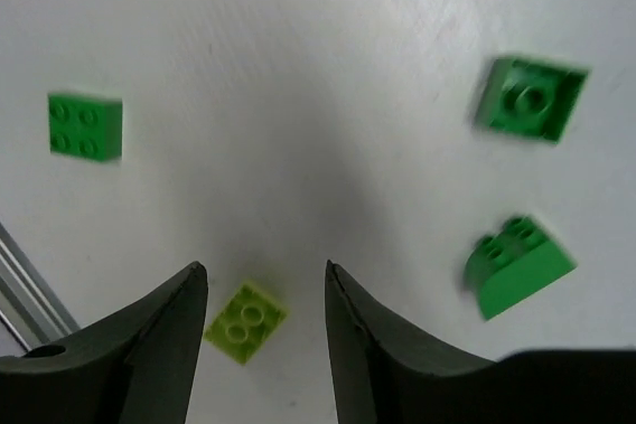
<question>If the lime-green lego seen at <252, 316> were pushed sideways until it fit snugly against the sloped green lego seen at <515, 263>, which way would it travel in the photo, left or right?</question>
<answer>right</answer>
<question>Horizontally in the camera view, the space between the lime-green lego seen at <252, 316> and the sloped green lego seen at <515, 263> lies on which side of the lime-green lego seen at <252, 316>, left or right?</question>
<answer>right</answer>
